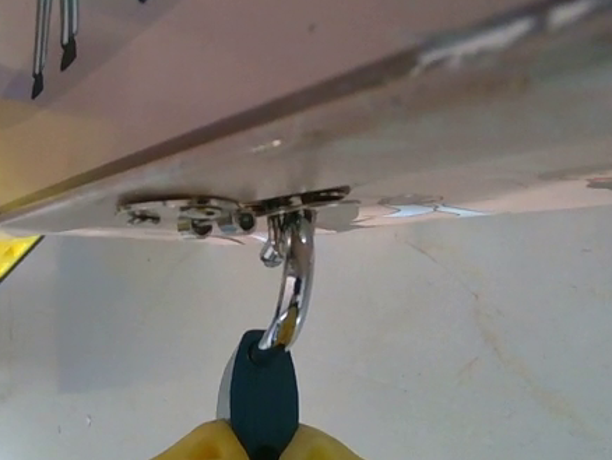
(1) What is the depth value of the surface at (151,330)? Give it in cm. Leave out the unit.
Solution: 23.1
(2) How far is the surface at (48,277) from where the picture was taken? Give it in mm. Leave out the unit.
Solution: 339
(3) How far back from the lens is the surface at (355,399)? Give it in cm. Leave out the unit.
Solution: 14.5
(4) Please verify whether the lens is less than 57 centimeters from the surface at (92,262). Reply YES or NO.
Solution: YES
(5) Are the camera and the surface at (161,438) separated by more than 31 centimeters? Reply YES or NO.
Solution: NO
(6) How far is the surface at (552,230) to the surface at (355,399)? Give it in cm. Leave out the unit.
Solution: 6.6
